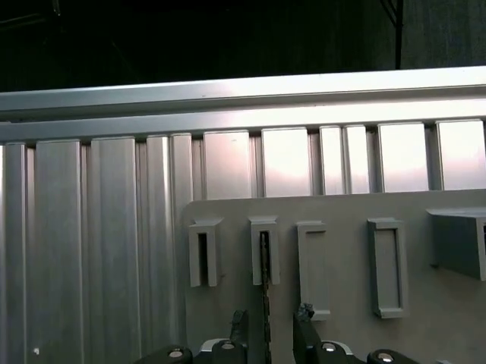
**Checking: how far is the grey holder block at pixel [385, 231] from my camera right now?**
around 19 centimetres

